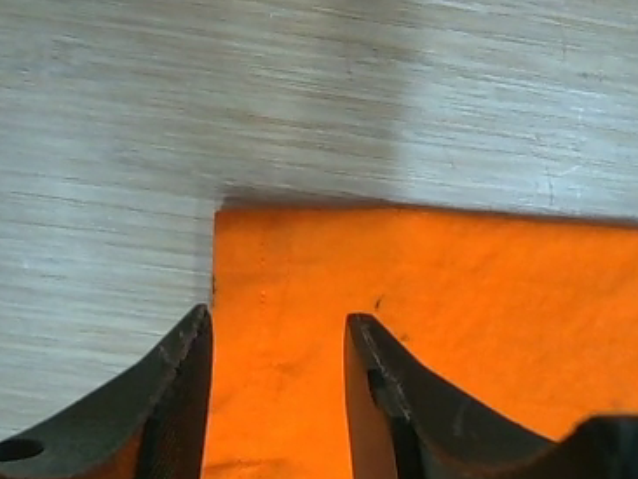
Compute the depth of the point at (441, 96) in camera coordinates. 177 millimeters
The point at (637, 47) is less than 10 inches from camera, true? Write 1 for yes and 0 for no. 1
